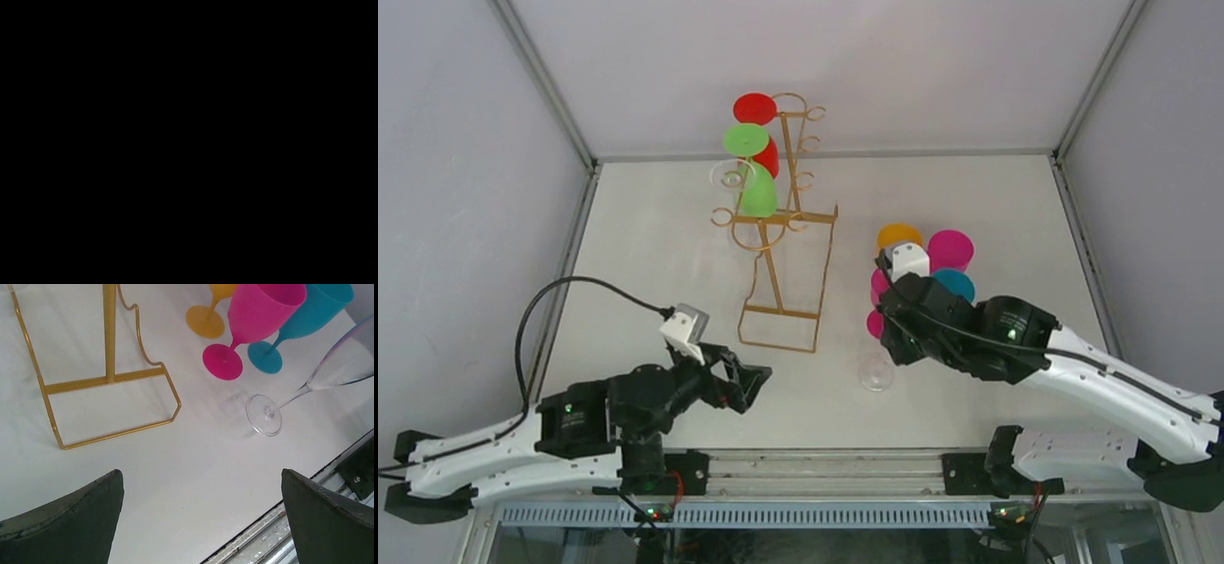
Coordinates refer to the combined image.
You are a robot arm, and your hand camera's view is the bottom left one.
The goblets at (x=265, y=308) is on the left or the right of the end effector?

right

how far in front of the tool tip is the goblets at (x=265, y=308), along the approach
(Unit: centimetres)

Close to 24.2 centimetres.

